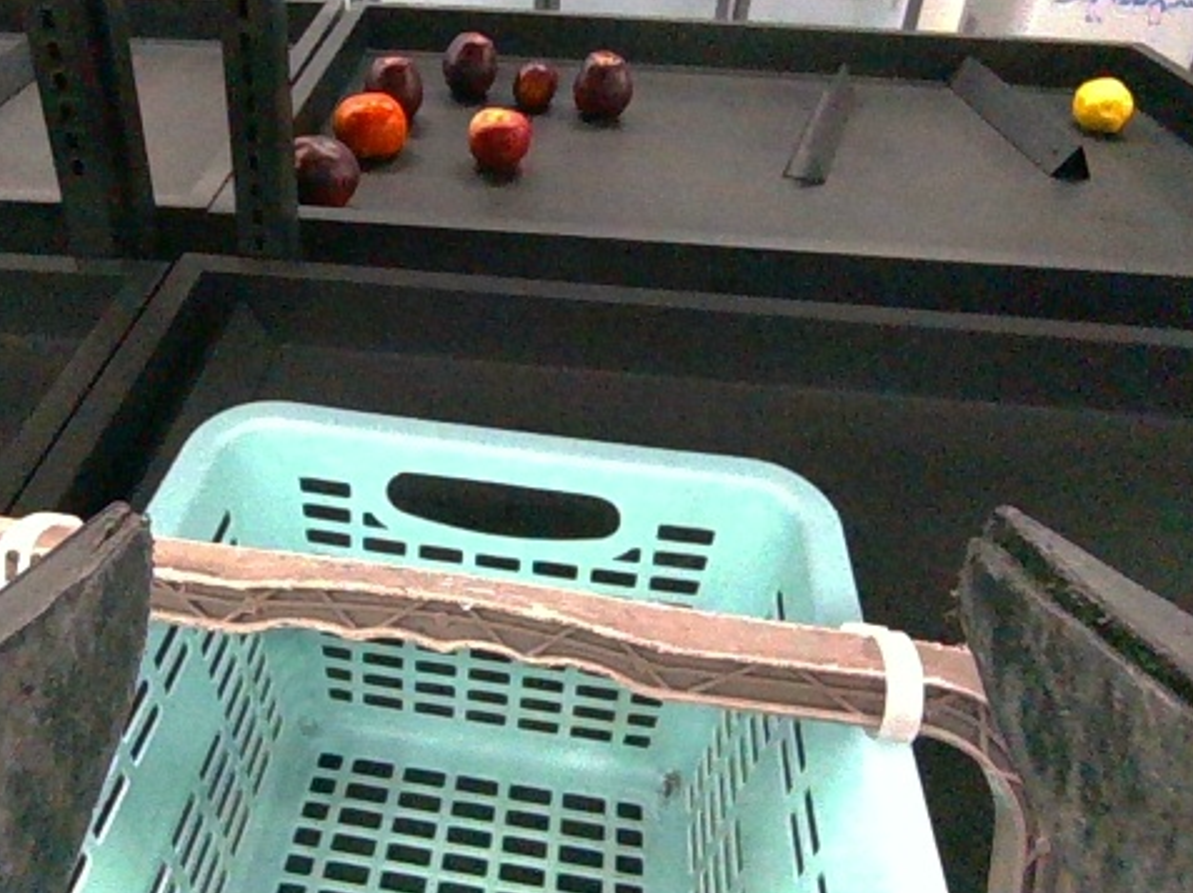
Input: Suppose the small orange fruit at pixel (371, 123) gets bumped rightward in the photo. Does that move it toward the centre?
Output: Yes.
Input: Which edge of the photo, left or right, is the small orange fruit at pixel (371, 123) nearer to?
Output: Left.
